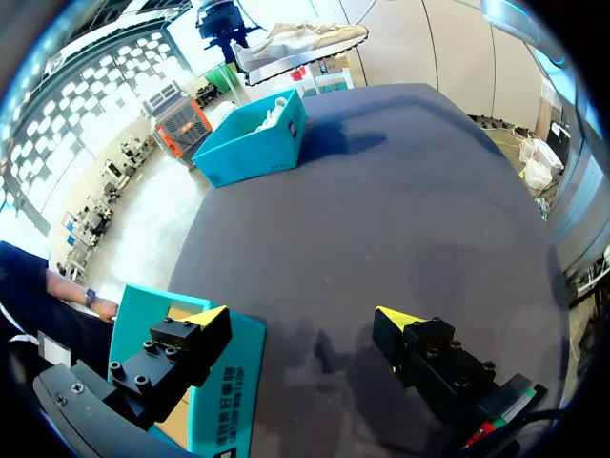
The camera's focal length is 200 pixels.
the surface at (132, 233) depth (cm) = 272
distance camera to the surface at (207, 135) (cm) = 275
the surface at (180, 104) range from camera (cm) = 216
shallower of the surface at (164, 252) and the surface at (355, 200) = surface at (355, 200)
